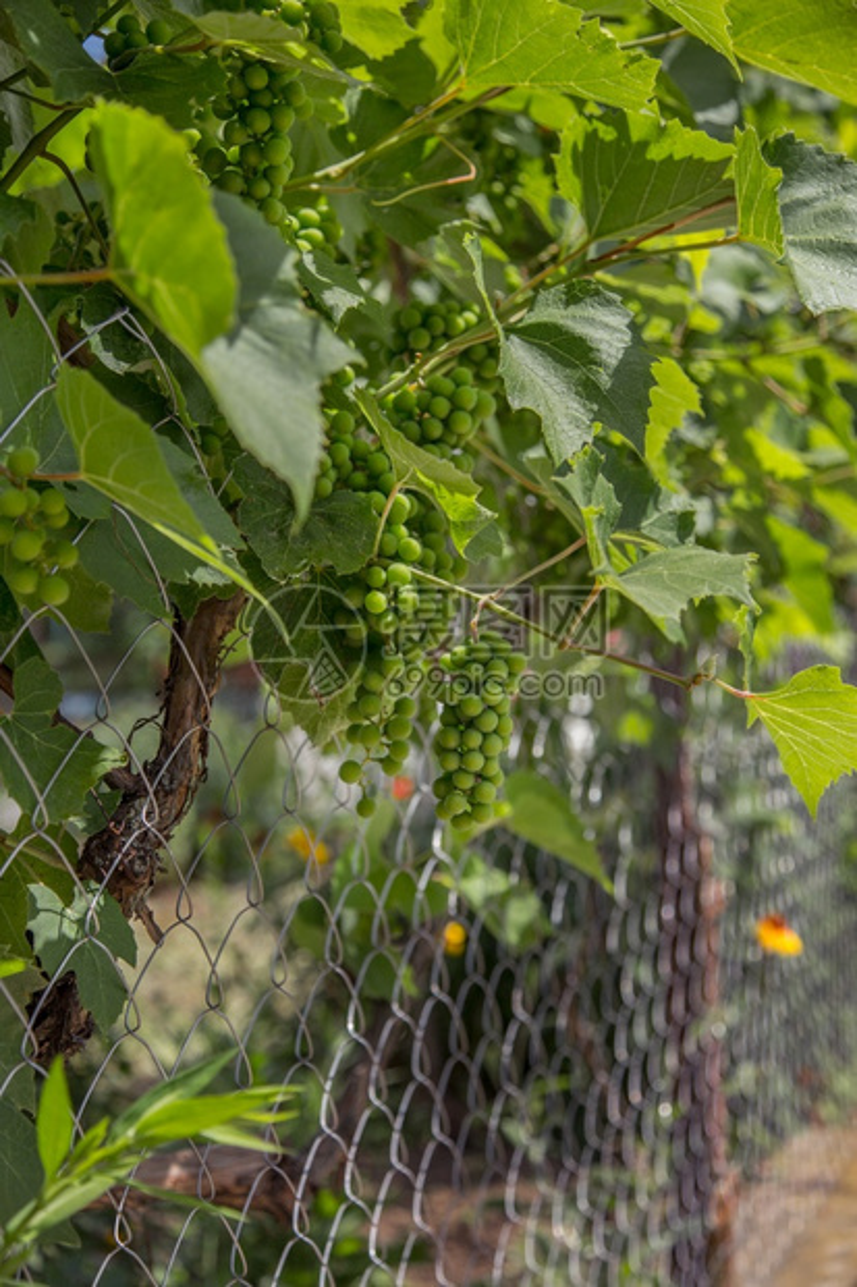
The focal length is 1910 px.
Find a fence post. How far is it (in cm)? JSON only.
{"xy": [694, 1018], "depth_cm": 237.7}
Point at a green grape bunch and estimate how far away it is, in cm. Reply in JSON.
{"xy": [474, 727], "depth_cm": 125.2}
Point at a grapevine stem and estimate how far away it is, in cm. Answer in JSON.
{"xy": [573, 646], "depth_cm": 131.2}
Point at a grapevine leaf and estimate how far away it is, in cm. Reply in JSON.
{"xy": [272, 356], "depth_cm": 90.8}
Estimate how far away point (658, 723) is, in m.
2.204
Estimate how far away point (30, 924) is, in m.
1.157
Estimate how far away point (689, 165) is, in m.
1.230
